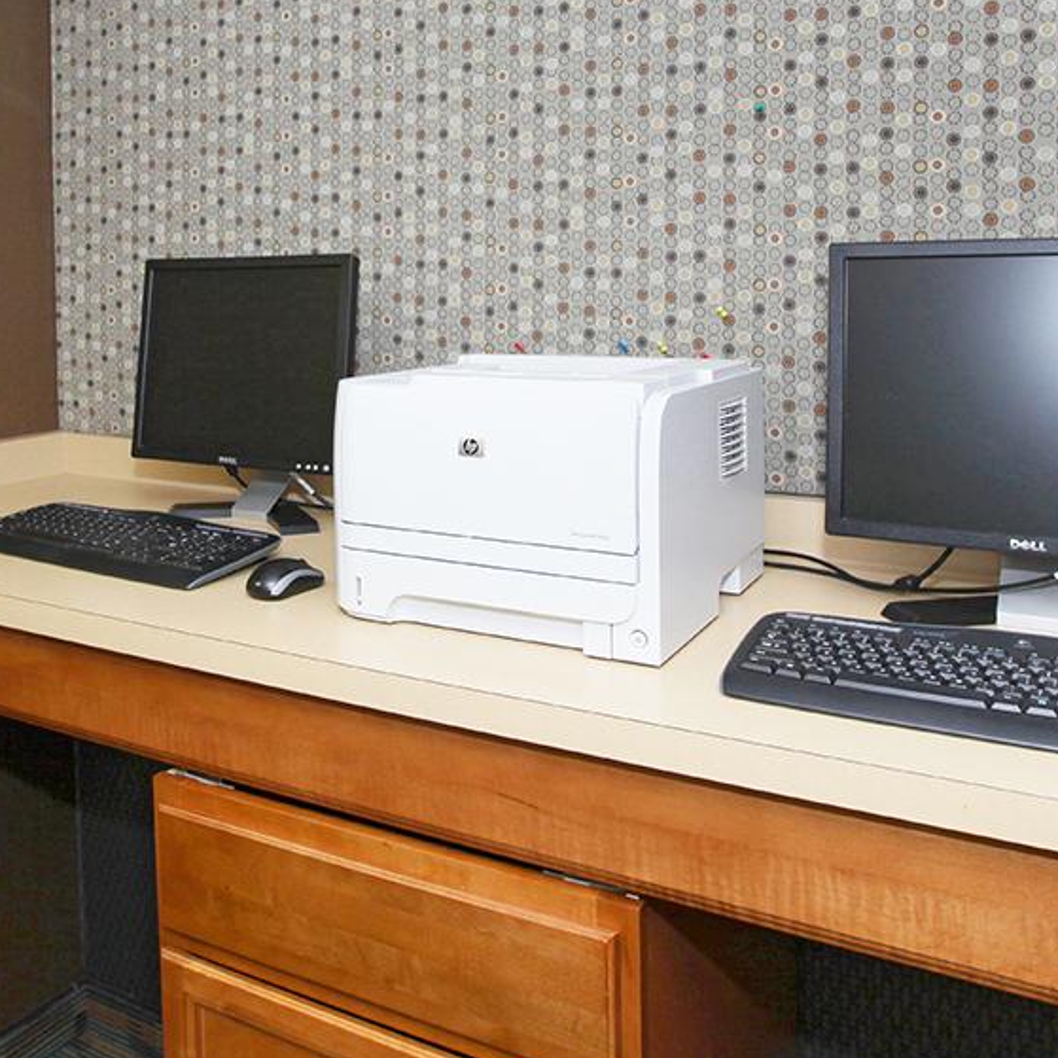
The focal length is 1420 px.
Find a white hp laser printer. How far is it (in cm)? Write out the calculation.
Pixel: (549, 496)
Endpoints: (335, 496), (758, 496)
Size in pixels = 758 − 335 = 423 px
Real size ≈ 36.0 cm
Distance = focal length × real size / size in pixels = 1420 × 36.0 / 423 = 120.9 cm
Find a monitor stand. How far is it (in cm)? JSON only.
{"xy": [1041, 614], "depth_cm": 123.0}
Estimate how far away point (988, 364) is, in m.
1.252
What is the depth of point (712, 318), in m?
1.553
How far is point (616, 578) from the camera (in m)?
1.152
